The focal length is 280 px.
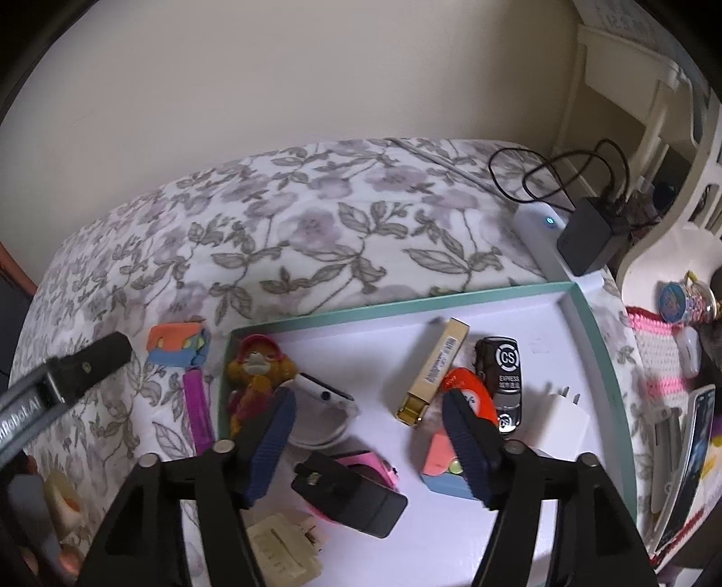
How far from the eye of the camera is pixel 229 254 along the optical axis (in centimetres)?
27.0

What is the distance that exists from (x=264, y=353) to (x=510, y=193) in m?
0.325

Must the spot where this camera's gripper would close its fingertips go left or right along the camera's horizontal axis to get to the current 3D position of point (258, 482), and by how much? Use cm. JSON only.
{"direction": "left", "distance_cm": 3.3}

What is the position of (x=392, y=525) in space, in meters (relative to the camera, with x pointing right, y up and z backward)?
(0.015, -0.114, -0.122)

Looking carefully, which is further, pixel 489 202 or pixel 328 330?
pixel 489 202

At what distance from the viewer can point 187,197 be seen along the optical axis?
0.352m

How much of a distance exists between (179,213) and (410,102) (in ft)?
1.290

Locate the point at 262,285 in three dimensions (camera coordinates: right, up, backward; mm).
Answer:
(-96, 31, -246)

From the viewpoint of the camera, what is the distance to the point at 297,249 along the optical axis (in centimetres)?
26.2

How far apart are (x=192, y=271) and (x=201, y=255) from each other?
2.3cm

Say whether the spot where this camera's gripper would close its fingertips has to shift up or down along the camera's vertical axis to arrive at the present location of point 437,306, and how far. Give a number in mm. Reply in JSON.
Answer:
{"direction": "up", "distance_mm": 45}

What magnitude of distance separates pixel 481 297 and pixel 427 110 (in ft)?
1.124

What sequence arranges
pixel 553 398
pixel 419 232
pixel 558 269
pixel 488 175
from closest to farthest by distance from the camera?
1. pixel 553 398
2. pixel 558 269
3. pixel 419 232
4. pixel 488 175

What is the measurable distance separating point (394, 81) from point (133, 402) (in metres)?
0.529

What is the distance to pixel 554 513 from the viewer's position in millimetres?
130

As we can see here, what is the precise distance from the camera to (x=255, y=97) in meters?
0.308

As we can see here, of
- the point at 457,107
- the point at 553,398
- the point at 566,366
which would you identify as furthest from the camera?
the point at 457,107

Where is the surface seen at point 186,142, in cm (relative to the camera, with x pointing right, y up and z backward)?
(-32.5, 31.8, -34.9)

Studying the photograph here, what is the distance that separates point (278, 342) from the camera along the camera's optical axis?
20.9 centimetres

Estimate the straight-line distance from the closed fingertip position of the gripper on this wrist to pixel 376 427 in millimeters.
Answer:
62

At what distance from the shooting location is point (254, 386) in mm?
146

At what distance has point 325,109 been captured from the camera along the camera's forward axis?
0.340 meters

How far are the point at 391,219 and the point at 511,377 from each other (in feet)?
0.629

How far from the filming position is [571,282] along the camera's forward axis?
18.6 cm

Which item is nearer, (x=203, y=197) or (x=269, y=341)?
(x=269, y=341)

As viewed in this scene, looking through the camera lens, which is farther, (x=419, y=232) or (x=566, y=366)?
(x=419, y=232)

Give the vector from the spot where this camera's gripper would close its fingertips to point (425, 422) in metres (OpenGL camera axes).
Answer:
(0.039, -0.034, -0.047)
